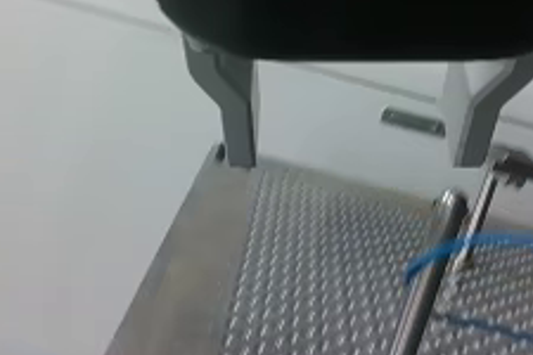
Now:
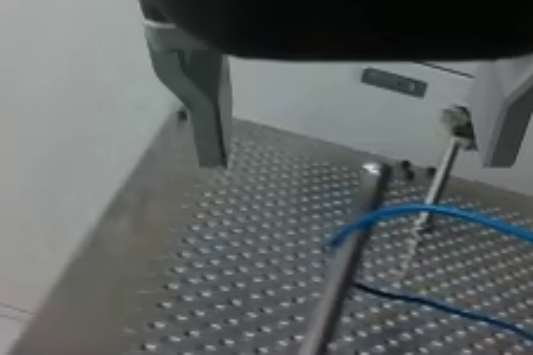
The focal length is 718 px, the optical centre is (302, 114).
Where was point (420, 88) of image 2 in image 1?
[441, 128]
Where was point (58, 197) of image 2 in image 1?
[81, 242]
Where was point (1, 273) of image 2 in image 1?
[23, 319]
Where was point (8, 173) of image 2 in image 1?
[33, 219]
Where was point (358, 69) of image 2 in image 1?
[379, 108]
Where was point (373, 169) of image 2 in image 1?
[456, 198]
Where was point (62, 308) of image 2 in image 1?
[134, 343]
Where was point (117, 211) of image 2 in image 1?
[171, 249]
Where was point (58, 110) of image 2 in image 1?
[83, 154]
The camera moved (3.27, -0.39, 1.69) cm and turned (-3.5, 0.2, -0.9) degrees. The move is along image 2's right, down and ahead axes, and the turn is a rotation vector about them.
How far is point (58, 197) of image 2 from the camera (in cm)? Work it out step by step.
Same point in image 1: (81, 242)
Lens distortion: small
Corrected for the turn = (81, 242) rotated by (3.5, -0.2, 0.9) degrees = (79, 194)
Disparity in x = 79 − 58 = 21 px
Pixels from centre = 79 − 302 = -223 px
Depth = (focal length × move right − pixels from centre × move ahead) / disparity = (718 × 3.27 − (-223) × 1.69) / 21 = (2347.86 − (-376.87)) / 21 = 2724.73 / 21 = 129.7 cm
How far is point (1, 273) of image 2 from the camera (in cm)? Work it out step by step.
Same point in image 1: (23, 319)
Lens distortion: small
Corrected for the turn = (23, 319) rotated by (3.5, -0.2, 0.9) degrees = (22, 268)
Disparity in x = 22 − 1 = 21 px
Pixels from centre = 22 − 302 = -280 px
Depth = (focal length × move right − pixels from centre × move ahead) / disparity = (718 × 3.27 − (-280) × 1.69) / 21 = (2347.86 − (-473.2)) / 21 = 2821.06 / 21 = 134.3 cm
